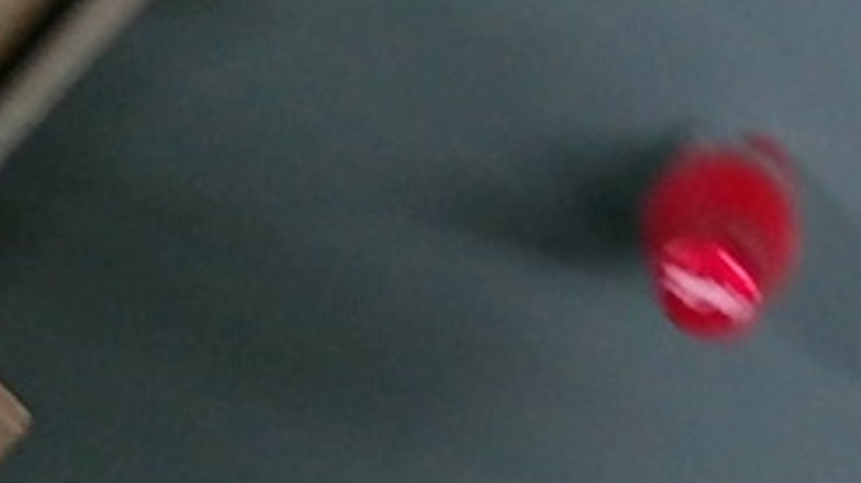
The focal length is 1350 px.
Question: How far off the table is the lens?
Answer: The lens's height over the table is 22.1 inches.

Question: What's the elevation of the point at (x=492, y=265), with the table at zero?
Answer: The point at (x=492, y=265) is 0.0 inches above the table.

